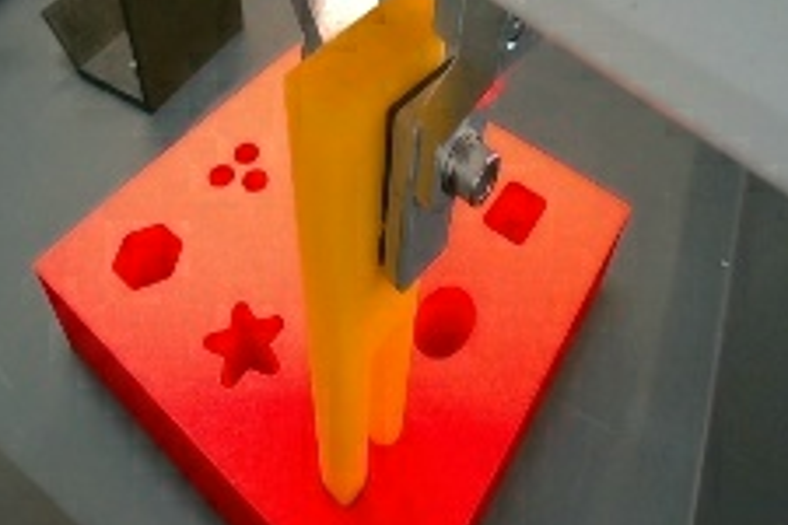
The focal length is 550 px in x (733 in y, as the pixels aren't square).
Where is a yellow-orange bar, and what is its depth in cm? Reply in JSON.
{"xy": [341, 96], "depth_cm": 10.5}
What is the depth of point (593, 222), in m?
0.293
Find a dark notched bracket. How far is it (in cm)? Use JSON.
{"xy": [134, 33], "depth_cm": 38.7}
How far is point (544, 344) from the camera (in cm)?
25.5
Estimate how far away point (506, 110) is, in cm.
42.8
